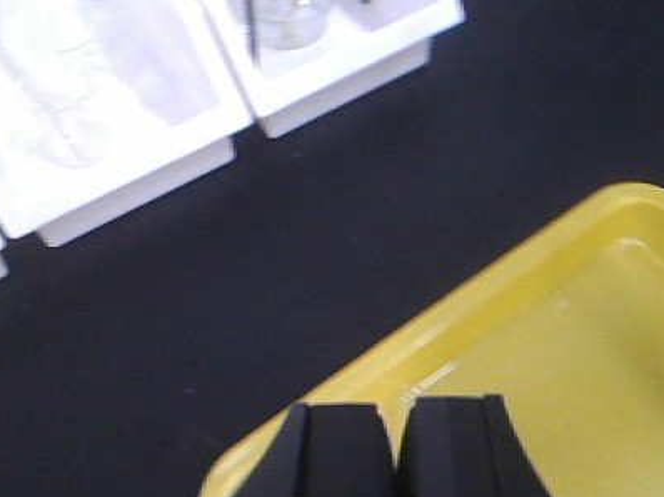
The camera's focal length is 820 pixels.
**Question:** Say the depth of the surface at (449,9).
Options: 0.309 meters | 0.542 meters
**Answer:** 0.542 meters

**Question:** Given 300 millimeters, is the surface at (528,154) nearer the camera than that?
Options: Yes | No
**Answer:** No

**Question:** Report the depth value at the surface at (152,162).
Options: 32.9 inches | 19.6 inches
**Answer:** 19.6 inches

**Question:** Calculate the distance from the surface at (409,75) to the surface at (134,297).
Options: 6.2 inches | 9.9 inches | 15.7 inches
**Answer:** 9.9 inches

